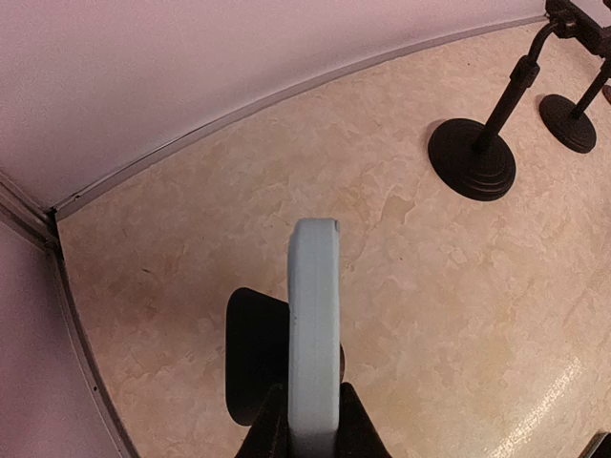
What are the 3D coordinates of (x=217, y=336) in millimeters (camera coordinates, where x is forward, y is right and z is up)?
(276, -77, -92)

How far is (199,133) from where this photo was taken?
0.39 meters

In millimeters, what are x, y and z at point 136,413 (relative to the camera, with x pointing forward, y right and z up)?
(241, -150, -163)

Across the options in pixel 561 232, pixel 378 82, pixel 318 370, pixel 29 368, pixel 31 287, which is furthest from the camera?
pixel 378 82

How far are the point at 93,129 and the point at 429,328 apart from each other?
394 mm

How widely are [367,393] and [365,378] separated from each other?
0.01 m

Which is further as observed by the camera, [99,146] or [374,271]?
[99,146]

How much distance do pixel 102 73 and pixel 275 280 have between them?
26.2 cm

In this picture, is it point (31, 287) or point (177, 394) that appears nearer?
point (177, 394)

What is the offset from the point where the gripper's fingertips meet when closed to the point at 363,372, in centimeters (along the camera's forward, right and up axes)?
(17.0, 4.6, -7.0)

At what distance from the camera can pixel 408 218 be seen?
327 mm

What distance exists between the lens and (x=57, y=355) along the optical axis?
10.41 inches

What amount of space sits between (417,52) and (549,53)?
0.34m

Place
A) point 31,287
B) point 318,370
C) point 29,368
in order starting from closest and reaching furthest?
point 318,370 < point 29,368 < point 31,287

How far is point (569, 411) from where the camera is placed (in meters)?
0.23

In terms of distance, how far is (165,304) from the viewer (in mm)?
286

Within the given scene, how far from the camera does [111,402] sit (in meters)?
0.24

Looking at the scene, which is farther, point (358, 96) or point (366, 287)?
point (358, 96)

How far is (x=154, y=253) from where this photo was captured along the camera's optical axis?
308 millimetres

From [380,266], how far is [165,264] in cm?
20.3

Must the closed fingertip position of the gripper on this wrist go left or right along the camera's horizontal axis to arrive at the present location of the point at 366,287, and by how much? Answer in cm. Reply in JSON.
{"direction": "right", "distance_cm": 5.2}

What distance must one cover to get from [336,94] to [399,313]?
274 mm

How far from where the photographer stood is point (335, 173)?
0.35 m

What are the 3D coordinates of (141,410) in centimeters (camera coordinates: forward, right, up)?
(24.3, -14.5, -15.9)

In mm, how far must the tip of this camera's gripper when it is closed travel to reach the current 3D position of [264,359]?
49

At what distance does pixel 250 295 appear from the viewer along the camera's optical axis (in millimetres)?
155

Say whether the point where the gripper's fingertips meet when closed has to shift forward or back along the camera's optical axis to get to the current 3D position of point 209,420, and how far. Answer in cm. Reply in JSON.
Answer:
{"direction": "forward", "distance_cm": 15.0}
